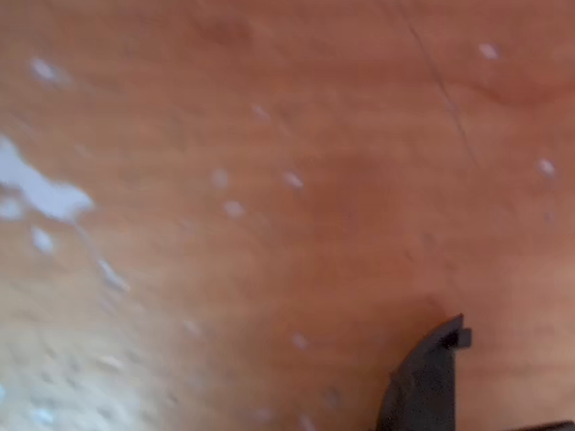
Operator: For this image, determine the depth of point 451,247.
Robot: 9.6 cm
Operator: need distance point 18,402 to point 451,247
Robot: 8.8 cm
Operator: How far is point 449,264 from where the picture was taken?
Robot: 9.6 cm
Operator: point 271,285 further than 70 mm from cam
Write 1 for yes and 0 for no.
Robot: 1
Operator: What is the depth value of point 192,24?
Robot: 9.0 cm
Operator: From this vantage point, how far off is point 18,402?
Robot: 9.9 cm
